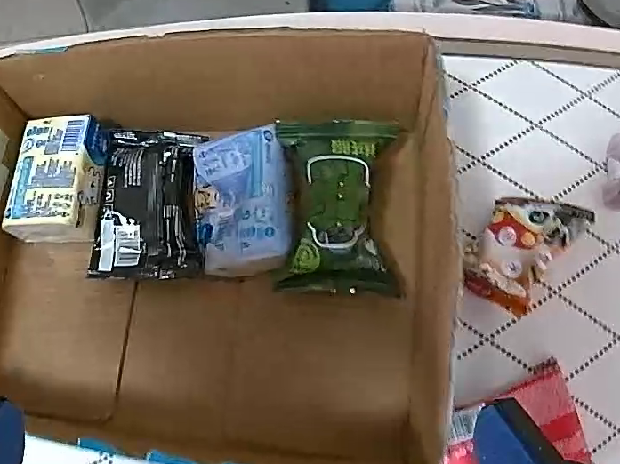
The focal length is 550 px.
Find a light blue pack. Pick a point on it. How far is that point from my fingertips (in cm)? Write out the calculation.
Where the fingertips would meet: pixel (250, 396), depth ≈ 12.9 cm
Light blue pack: pixel (241, 211), depth ≈ 35.4 cm
Ahead = object depth − fingertip depth = 35.4 − 12.9 = 22.5 cm
Right of the fingertips ≈ -0.4 cm
Down from the fingertips ≈ -5.8 cm
Straight-line distance = √(ahead² + right² + down²) = √(22.5² + (-0.4)² + (-5.8)²) = 23.2 cm
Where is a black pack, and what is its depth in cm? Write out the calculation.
Pixel: (149, 215)
Opposite edges: (98, 204), (195, 205)
Span in pixels = √((195 − 98)² + (205 − 204)²) = 97 px
True span ≈ 7.2 cm
Depth = focal length × true span / span in pixels = 550 × 7.2 / 97 = 40.8 cm
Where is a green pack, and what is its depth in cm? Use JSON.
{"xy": [340, 206], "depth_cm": 32.8}
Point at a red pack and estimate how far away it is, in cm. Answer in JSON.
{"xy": [558, 412], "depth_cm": 29.1}
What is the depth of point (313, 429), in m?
0.333
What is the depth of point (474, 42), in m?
0.406
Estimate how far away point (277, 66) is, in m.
0.340
